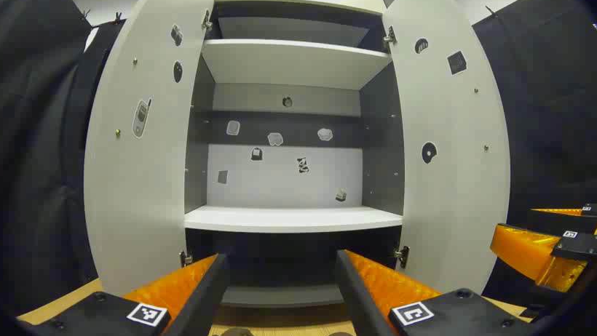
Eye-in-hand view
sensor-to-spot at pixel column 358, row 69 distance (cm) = 76.7
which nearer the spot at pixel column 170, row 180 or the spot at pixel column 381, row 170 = spot at pixel column 170, row 180
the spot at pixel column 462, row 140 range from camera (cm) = 35.0
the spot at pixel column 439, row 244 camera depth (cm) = 40.2
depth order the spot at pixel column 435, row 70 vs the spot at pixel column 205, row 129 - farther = spot at pixel column 205, row 129
